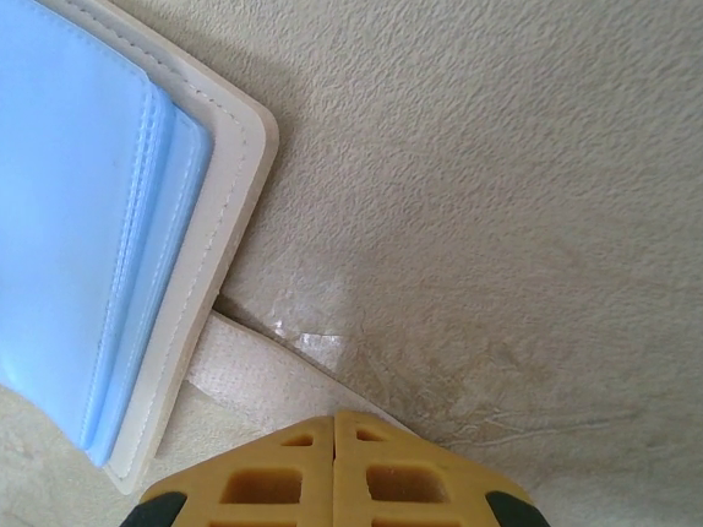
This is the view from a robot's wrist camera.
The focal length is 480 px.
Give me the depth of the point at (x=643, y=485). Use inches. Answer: 3.0 in.
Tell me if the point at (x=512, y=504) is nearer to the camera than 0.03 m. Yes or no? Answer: No.
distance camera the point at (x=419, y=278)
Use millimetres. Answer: 77 mm.
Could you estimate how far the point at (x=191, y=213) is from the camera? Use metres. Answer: 0.081 m.
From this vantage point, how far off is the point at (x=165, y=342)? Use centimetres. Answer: 9.4 cm.
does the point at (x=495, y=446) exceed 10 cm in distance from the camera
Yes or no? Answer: No.
